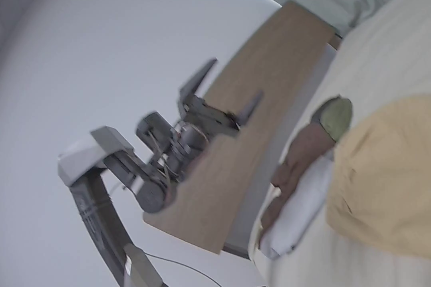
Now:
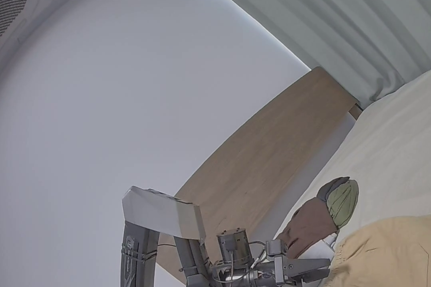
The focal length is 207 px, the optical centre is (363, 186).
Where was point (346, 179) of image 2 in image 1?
[338, 98]
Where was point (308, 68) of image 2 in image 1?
[279, 4]
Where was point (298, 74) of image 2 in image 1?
[269, 12]
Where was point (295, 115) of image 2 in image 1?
[273, 53]
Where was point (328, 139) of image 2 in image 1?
[311, 72]
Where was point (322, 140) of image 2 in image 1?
[306, 74]
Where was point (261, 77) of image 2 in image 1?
[230, 22]
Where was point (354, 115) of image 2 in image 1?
[334, 46]
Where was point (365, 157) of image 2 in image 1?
[353, 75]
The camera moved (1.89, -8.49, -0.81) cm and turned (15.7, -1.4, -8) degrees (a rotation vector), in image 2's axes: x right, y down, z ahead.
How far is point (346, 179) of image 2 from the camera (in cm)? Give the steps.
Match in image 1: (338, 98)
Lens distortion: too large to triangulate
Depth ≈ 66.9 cm
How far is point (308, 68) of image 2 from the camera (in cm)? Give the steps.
Match in image 1: (279, 4)
Lens distortion: too large to triangulate
Depth ≈ 133.4 cm
